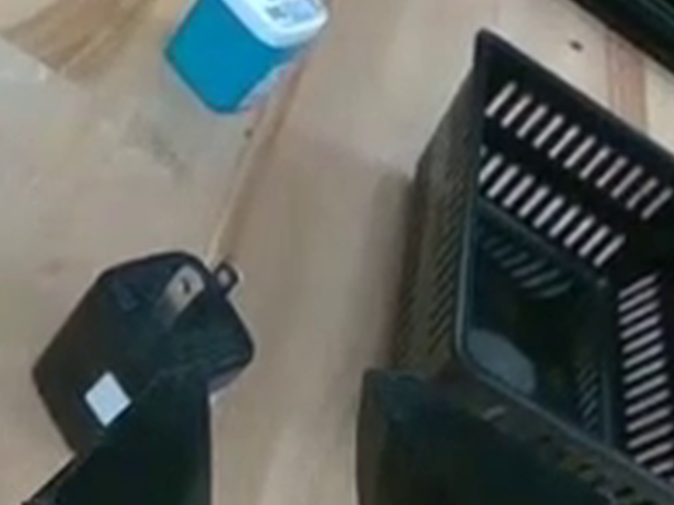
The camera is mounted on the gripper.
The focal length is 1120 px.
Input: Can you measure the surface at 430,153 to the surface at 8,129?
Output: 15.0 cm or so.
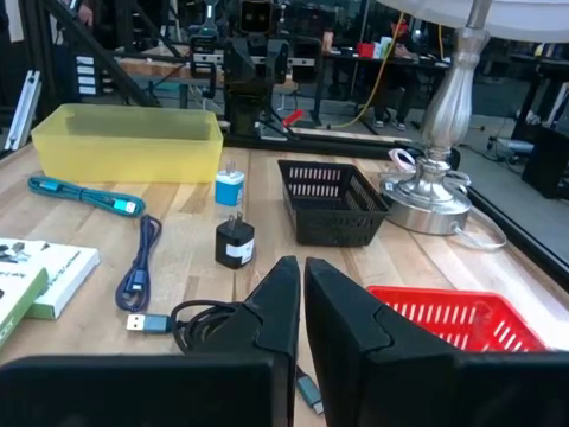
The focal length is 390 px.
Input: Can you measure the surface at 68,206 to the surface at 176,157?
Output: 15.4 cm or so.
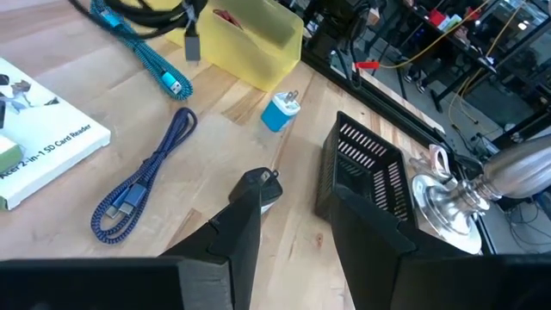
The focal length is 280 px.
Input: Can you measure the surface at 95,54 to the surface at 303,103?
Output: 28.5 cm or so.
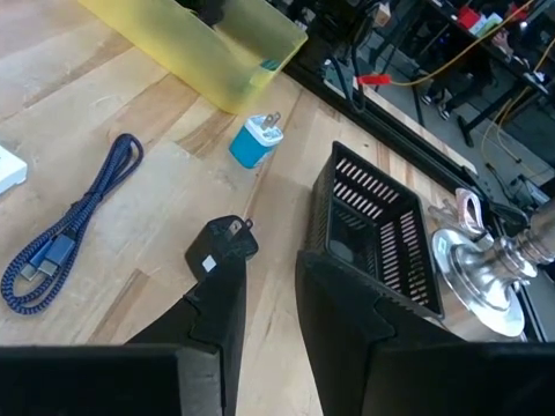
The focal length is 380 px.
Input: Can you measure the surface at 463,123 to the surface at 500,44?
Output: 74.4 cm or so.
